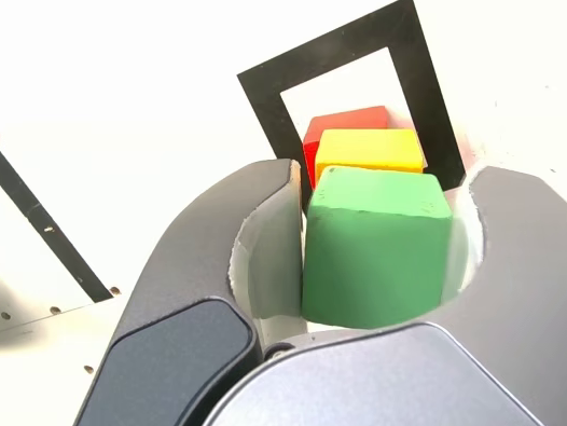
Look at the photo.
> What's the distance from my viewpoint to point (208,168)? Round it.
26 centimeters
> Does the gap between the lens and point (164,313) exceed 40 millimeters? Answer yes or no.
yes
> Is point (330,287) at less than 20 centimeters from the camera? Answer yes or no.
yes
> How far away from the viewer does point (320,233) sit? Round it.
11 centimeters
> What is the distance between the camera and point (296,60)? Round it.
22 centimeters
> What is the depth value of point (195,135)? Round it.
25 centimeters
